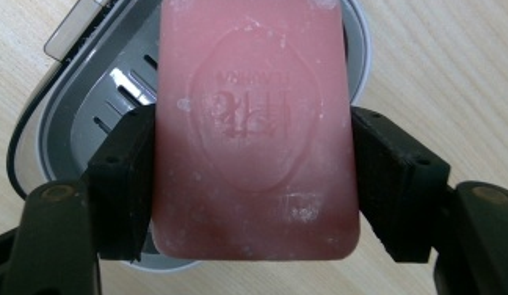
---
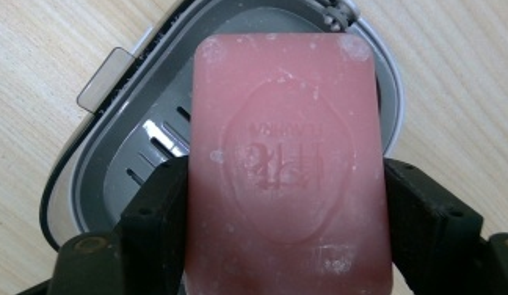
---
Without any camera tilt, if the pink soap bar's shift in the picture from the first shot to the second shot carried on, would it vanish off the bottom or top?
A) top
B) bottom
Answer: B
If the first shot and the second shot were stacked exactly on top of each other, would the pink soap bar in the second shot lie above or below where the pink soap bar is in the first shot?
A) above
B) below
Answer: B
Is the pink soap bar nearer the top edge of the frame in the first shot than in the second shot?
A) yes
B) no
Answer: A
